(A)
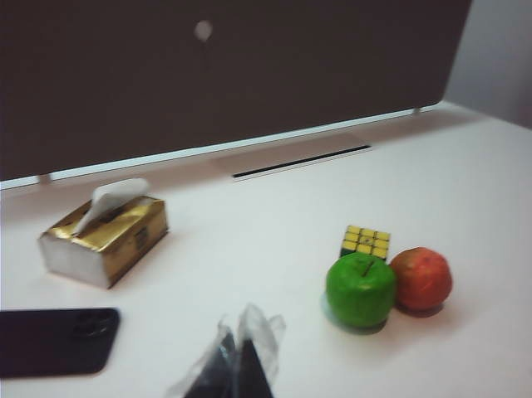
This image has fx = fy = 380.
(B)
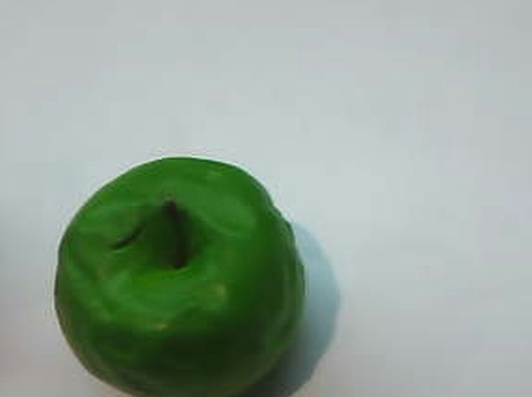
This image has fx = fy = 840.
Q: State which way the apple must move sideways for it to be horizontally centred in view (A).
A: left
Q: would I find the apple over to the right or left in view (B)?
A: left
